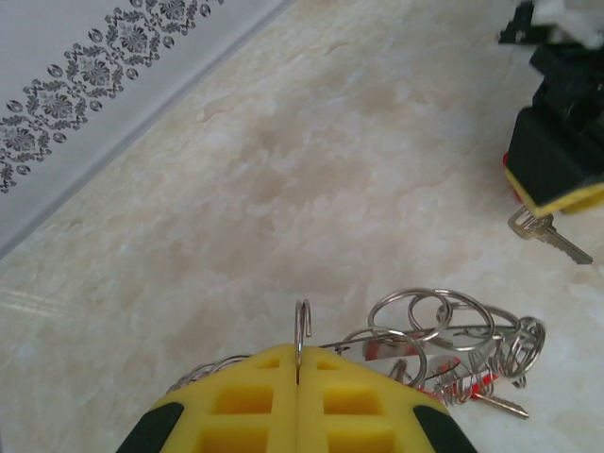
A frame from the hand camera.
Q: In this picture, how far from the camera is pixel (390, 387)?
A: 7.0cm
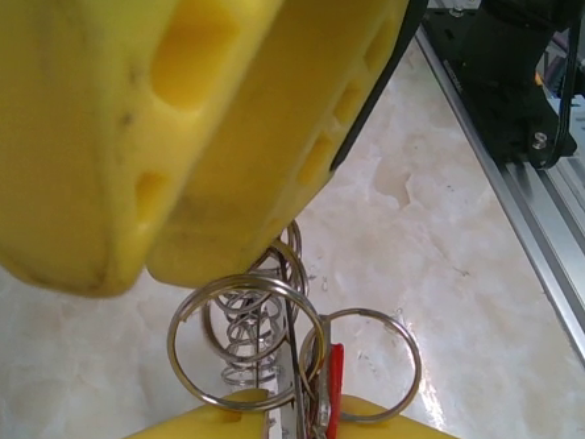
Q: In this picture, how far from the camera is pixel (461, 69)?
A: 44.1cm
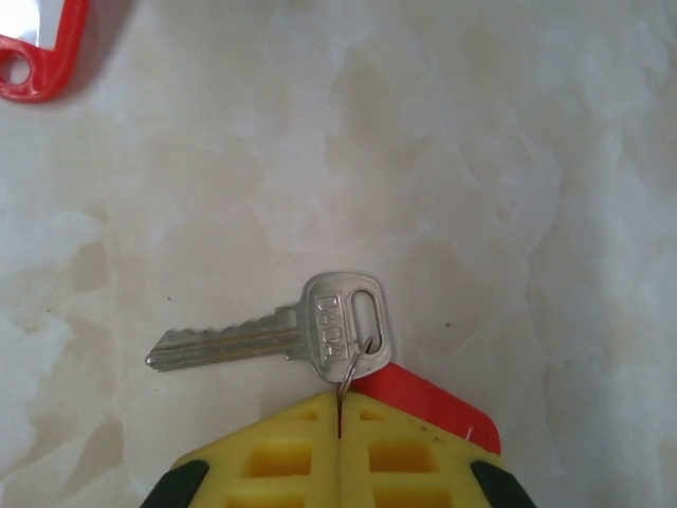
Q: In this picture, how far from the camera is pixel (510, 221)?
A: 12.0cm
